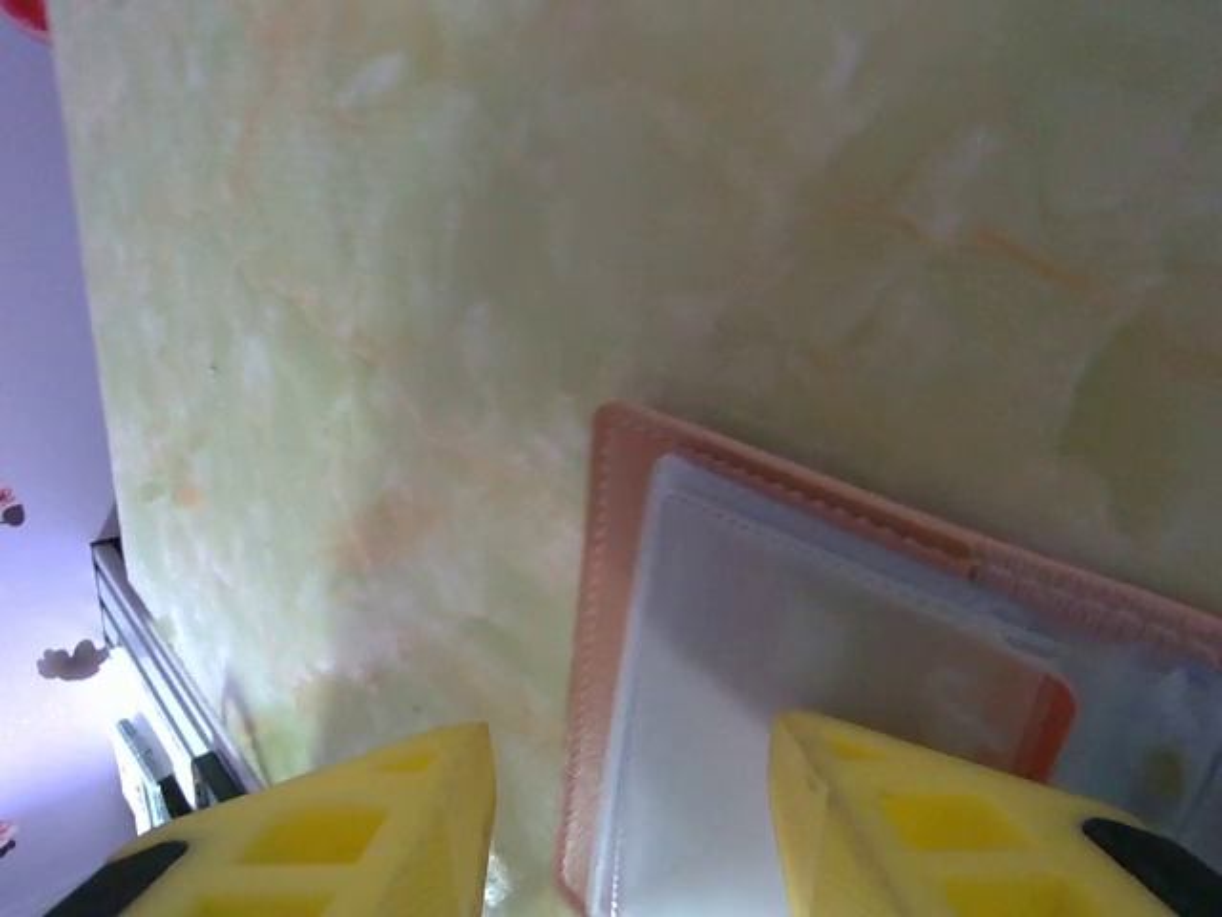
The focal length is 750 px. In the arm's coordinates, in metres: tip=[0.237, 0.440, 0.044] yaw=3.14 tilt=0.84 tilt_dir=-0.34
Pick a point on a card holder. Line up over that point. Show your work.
Card holder: pixel (802, 633)
Spot straight below the gripper: (734, 692)
Offset right in the image: about 0.011 m
Offset up in the image: about 0.013 m
Image right, in the arm's axes = (cos(yaw), sin(yaw)) = (cos(3.14), sin(3.14)) = (-1.000, 0.002)
Image up, in the arm's axes = (-sin(yaw), cos(yaw)) = (-0.002, -1.000)
Move = offset right * image right + offset up * image up = 0.011 * (-1.000, 0.002) + 0.013 * (-0.002, -1.000) = (-0.011, -0.013) m
Goal = tip + move = (0.237, 0.440) + (-0.011, -0.013) = (0.226, 0.427) m
Length of the move = sqrt((-0.011)^2 + (-0.013)^2) = 0.017 m
Lined up already (within 0.02 m)? 0.017 < 0.02, so yes
